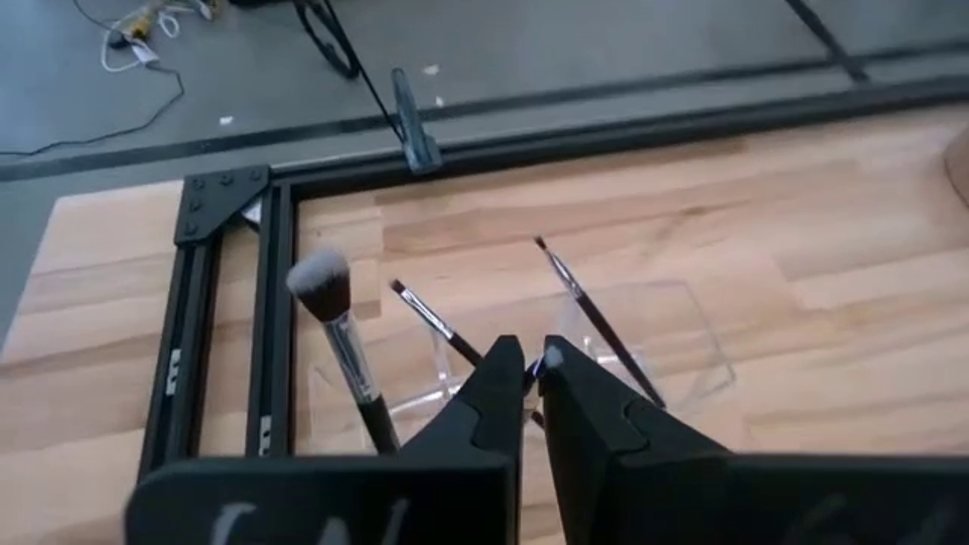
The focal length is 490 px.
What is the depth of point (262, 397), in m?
0.28
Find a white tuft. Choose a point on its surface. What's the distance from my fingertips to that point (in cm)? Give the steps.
Where the fingertips would meet: pixel (534, 363), depth ~ 11.0 cm
White tuft: pixel (315, 267), depth ~ 19.2 cm
Forward = object depth - fingertip depth = 19.2 - 11.0 = 8.2 cm
Right of the fingertips ~ -7.8 cm
Down from the fingertips ~ -2.3 cm
Straight-line distance = sqrt(forward**2 + right**2 + down**2) = sqrt(8.2**2 + (-7.8)**2 + (-2.3)**2) = 11.5 cm
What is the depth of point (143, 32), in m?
1.94
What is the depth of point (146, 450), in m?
0.26
